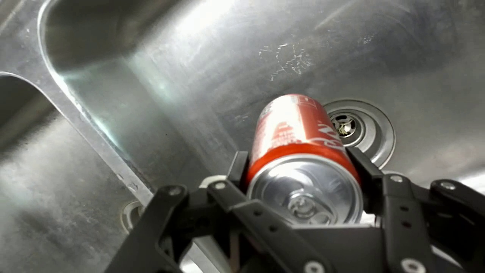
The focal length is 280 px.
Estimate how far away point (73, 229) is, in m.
0.551
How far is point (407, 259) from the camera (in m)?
0.071
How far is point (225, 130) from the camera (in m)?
0.383
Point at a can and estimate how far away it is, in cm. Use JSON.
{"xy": [302, 178], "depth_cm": 13.1}
